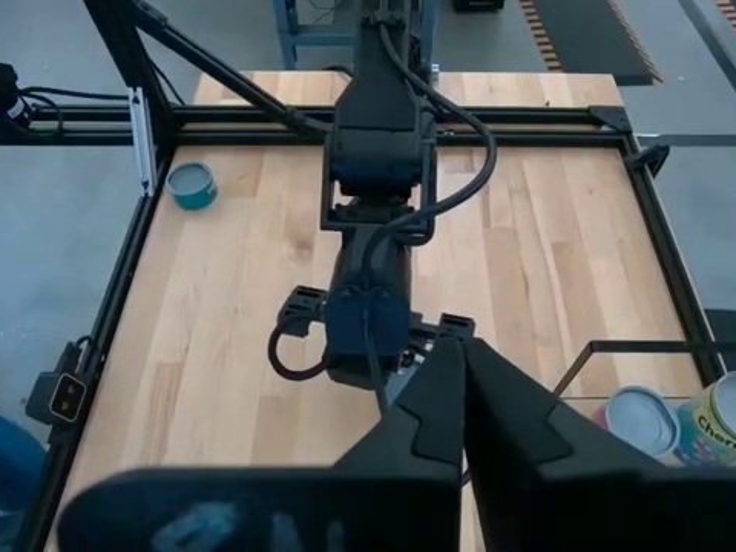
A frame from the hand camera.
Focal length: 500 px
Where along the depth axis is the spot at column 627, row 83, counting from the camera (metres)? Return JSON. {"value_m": 2.18}
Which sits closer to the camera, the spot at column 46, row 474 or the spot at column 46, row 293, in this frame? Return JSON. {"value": "spot at column 46, row 474"}
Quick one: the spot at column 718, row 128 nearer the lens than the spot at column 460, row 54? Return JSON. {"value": true}
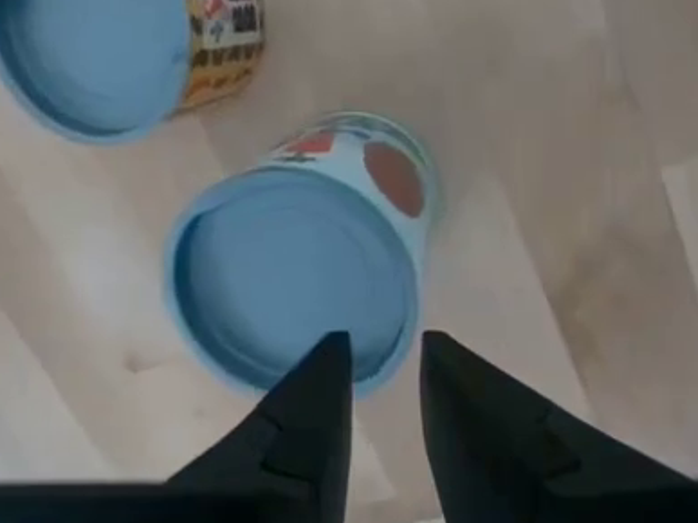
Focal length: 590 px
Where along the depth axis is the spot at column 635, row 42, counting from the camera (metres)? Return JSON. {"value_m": 0.18}
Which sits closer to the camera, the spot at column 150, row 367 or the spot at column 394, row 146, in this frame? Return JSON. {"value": "spot at column 394, row 146"}
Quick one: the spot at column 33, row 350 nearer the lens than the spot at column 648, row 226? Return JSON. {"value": false}
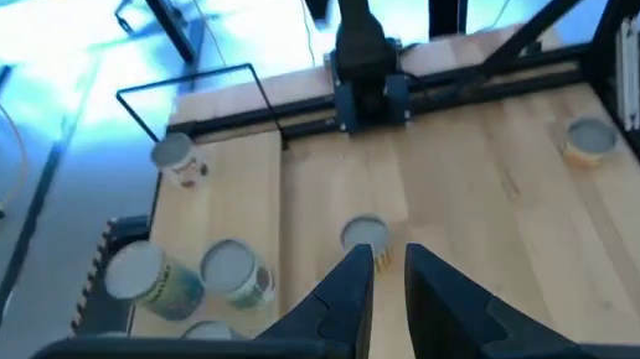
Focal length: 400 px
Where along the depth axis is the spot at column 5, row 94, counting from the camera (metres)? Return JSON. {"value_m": 2.56}
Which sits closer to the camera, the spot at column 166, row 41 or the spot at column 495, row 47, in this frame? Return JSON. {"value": "spot at column 495, row 47"}
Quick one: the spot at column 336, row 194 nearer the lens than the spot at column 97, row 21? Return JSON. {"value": true}
